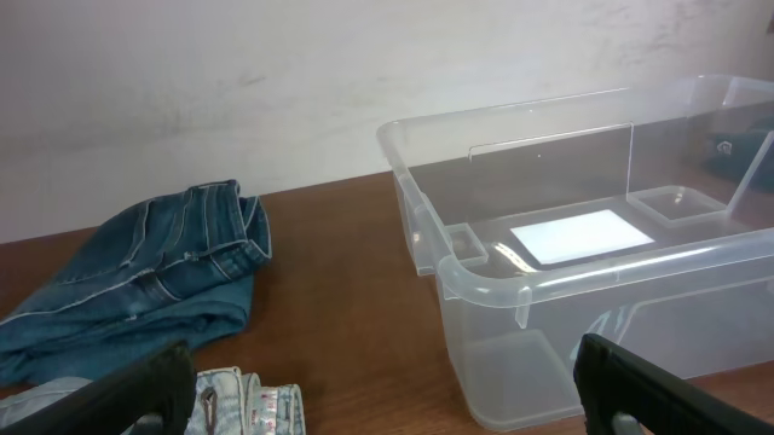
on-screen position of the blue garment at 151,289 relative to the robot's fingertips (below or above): Above
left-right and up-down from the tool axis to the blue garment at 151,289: Left 0.202 m / down 0.129 m
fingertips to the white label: 0.391 m
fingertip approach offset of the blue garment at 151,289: 0.201 m
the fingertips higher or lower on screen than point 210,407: Higher
